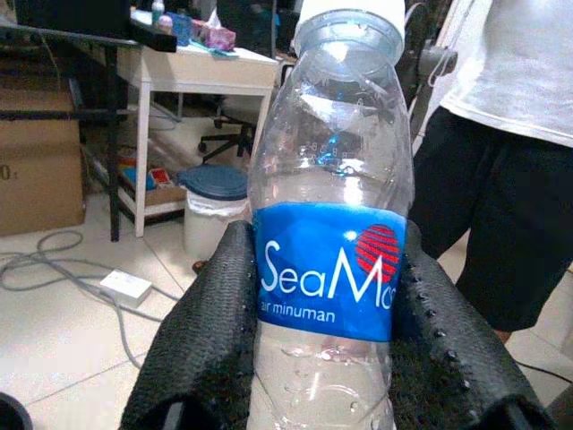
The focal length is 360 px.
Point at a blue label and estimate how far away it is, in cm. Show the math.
Position in the image: (329, 257)
Edge pixels: (257, 259), (398, 278)
Span in pixels = √((398 - 257)² + (278 - 259)²) = 142 px
Physical span ≈ 2.9 cm
Depth = focal length × physical span / span in pixels = 360 × 2.9 / 142 = 7.4 cm
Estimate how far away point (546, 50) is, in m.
0.550
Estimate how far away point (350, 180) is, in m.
0.073
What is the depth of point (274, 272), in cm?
7.1
